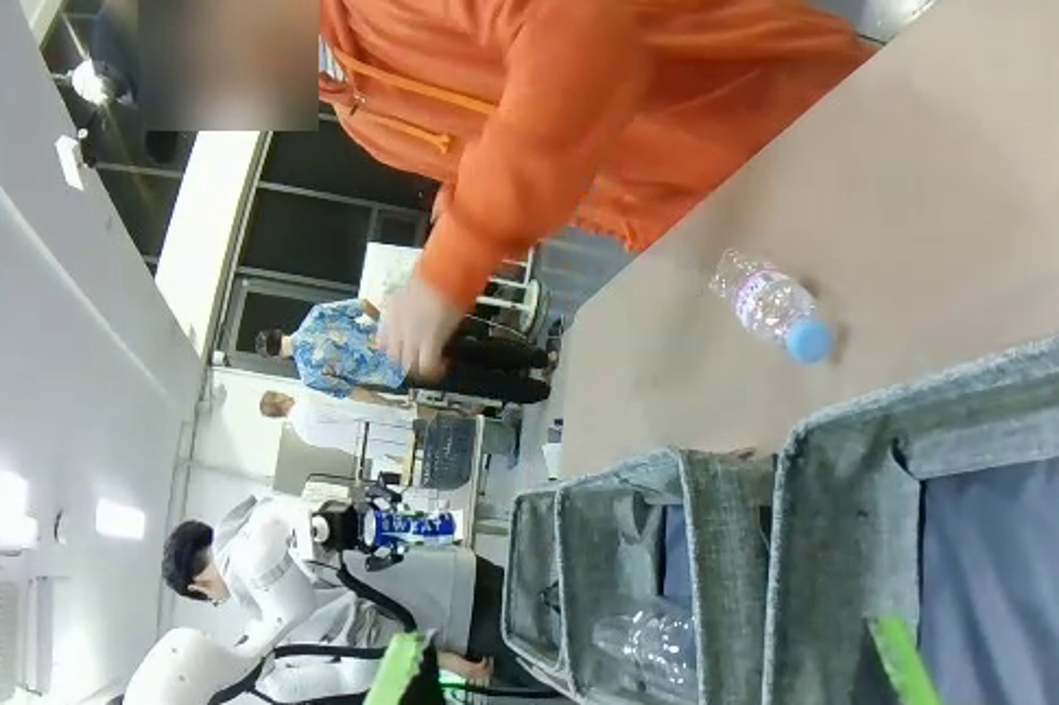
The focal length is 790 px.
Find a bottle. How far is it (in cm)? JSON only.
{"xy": [776, 308], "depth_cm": 59.4}
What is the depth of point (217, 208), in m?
5.32
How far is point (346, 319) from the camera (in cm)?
436.6
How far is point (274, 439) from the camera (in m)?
5.36
